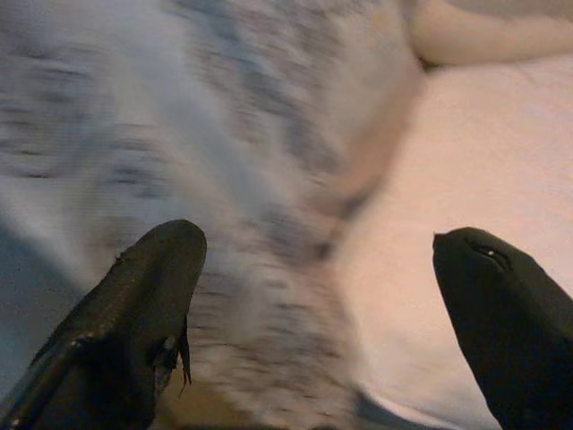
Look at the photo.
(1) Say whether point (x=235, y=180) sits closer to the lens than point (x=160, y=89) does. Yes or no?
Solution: No.
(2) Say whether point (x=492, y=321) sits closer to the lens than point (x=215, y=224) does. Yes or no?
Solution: Yes.
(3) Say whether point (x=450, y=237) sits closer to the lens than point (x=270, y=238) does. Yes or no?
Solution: Yes.
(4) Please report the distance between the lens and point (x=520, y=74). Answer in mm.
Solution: 953 millimetres.
